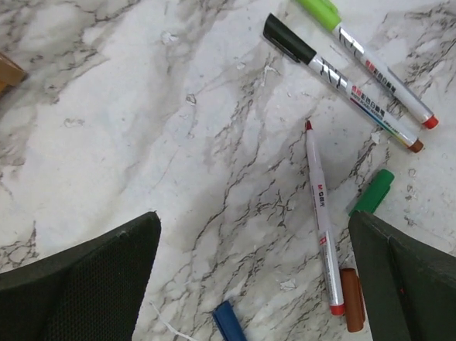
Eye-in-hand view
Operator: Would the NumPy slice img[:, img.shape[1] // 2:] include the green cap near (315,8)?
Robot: yes
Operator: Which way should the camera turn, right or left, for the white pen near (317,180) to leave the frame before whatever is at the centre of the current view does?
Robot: left
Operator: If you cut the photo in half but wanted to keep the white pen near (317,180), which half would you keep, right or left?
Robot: right
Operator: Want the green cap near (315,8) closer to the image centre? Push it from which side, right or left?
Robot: right
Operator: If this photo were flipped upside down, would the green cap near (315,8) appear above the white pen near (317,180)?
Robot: no
